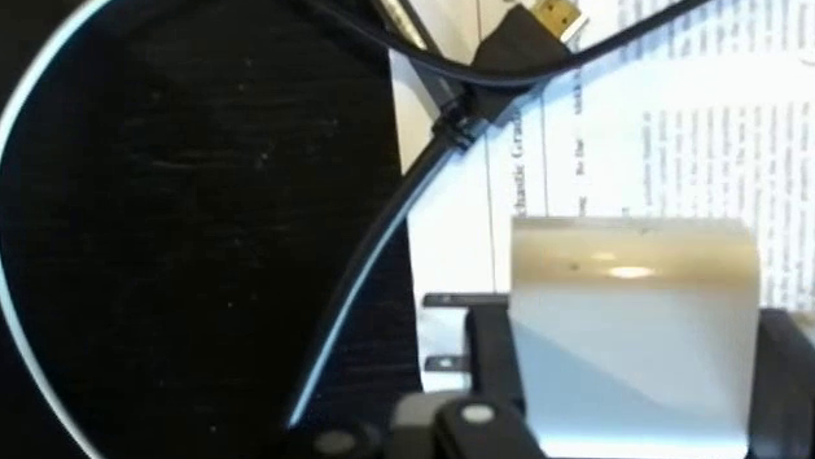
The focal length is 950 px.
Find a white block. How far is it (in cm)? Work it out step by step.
Location: (634, 342)
Opposite edges: (513, 335), (756, 342)
Size in the image = sqrt((756 - 513)**2 + (342 - 335)**2) = 243 px
Real size ~ 4.1 cm
Distance from the camera = focal length * real size / size in the image = 950 * 4.1 / 243 = 16.0 cm
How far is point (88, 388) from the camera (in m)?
0.30
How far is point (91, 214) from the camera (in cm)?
28.1
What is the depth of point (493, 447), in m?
0.12
